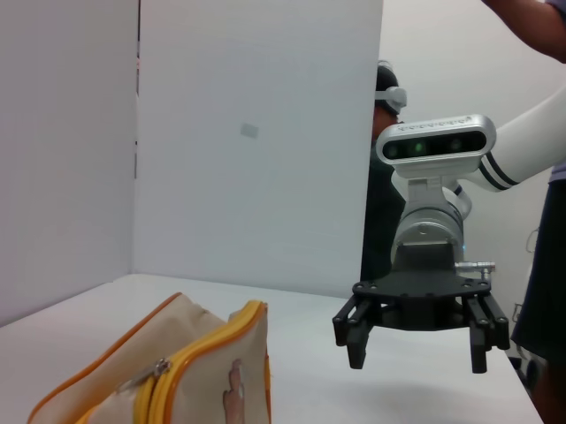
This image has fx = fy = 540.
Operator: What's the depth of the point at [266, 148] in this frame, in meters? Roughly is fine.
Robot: 0.90 m
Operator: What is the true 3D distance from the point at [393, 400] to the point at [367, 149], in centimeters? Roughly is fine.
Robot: 45 cm
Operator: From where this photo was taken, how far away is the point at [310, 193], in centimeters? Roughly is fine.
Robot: 89 cm
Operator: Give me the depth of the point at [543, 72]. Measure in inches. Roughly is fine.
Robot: 68 in
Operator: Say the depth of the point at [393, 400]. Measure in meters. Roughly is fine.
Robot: 0.52 m
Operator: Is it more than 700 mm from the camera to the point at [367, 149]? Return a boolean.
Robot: true
